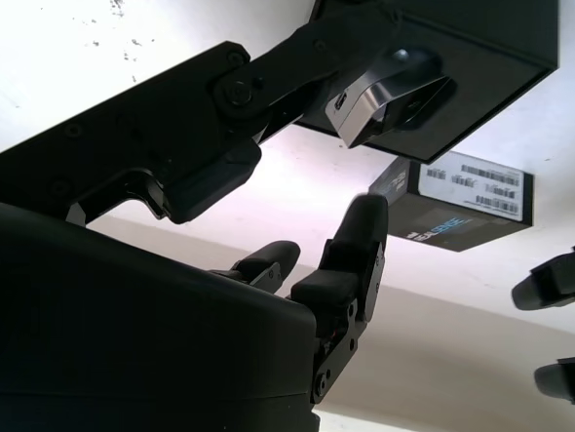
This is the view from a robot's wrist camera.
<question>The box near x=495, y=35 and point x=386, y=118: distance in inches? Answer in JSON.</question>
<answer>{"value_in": 2.1}</answer>
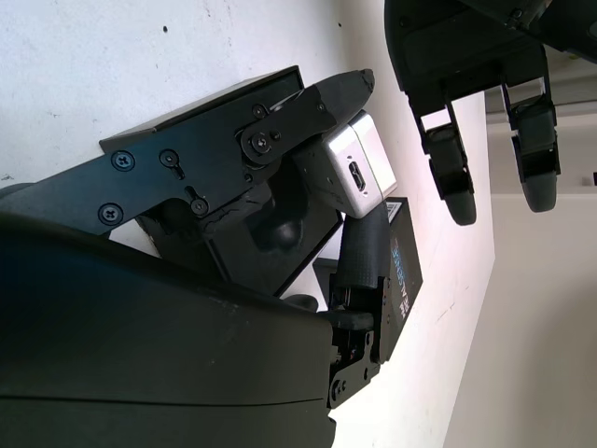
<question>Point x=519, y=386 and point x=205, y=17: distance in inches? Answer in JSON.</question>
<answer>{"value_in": 31.2}</answer>
